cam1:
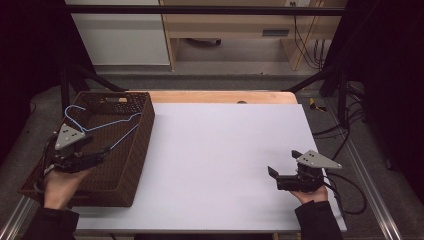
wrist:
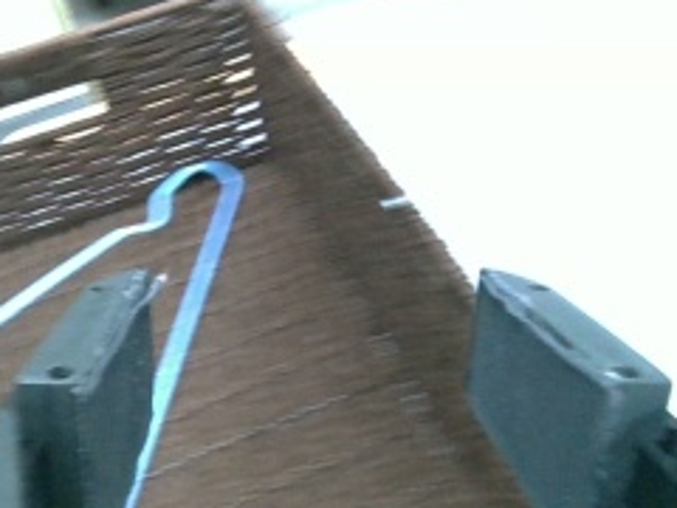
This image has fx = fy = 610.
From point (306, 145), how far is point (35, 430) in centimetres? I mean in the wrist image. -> 26.0
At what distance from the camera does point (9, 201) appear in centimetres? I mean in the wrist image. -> 34.1
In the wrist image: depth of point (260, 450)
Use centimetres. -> 27.6
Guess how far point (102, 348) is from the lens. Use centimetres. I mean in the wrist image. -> 7.6
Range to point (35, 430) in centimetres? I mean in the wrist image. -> 6.7
